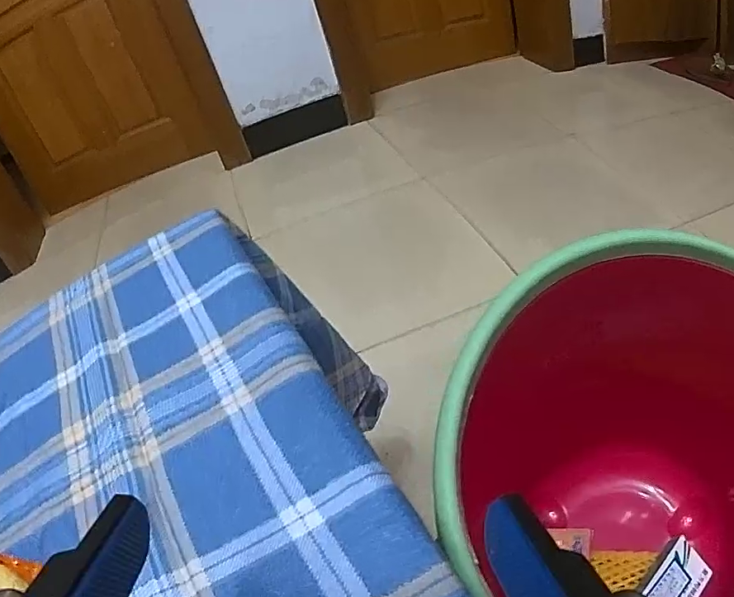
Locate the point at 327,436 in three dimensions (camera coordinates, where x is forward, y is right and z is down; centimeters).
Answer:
(19.1, -1.5, 5.3)

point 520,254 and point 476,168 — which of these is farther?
point 476,168

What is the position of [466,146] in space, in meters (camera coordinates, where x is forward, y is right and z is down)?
(1.458, 0.300, -0.458)

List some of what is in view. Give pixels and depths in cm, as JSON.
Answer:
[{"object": "red bin", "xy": [669, 402], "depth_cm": 32.4}, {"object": "white card", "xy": [676, 583], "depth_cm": 29.1}]

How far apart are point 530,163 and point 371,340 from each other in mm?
737

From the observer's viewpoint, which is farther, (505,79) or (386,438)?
(505,79)

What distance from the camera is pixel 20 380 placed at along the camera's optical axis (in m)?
0.26

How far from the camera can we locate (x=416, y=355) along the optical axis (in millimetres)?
938

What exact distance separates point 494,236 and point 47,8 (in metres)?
1.62

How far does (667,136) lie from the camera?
1.36 meters

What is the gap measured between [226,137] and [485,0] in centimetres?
120.6

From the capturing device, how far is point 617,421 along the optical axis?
355mm

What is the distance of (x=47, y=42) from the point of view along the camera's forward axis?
1365mm

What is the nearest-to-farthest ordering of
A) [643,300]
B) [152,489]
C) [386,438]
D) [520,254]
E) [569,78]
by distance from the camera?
[152,489] < [643,300] < [386,438] < [520,254] < [569,78]

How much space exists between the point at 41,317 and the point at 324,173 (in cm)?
125.3

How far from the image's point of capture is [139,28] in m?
1.42

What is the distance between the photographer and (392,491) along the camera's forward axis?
170mm

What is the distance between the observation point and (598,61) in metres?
1.84
